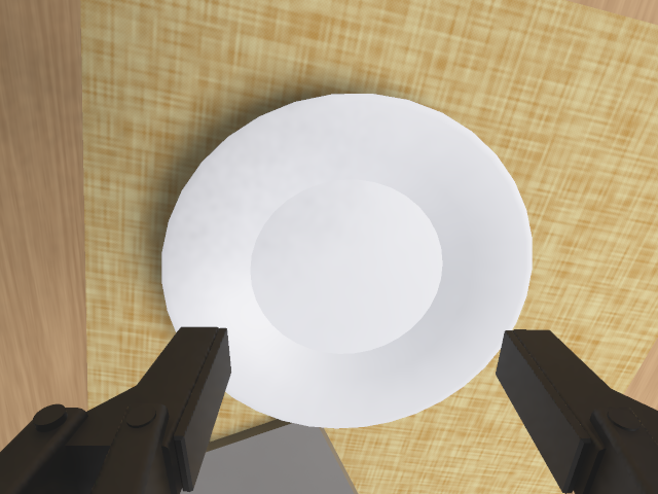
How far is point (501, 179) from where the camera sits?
17.0 centimetres

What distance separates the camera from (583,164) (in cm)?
18.9

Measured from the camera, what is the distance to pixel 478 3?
0.161 metres

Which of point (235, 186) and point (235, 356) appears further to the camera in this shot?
point (235, 356)

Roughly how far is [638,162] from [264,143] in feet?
0.571

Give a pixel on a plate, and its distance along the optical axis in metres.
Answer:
(350,258), 0.196 metres

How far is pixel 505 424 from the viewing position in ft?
0.817

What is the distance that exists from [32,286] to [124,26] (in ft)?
0.429

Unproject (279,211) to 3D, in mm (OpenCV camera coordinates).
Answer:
(-23, -16, 185)

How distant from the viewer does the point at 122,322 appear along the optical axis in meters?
0.208

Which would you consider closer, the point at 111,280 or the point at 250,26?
the point at 250,26

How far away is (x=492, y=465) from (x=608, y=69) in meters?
0.236

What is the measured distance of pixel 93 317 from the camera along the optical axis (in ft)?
0.674

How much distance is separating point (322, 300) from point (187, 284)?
0.213 feet

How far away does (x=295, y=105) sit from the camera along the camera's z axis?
0.154m

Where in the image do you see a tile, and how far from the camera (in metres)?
[273, 462], 0.241 metres

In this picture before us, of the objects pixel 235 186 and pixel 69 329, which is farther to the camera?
pixel 69 329

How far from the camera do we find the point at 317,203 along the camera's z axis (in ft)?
0.607

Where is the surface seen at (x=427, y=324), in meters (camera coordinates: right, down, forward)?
(0.051, 0.041, 0.211)
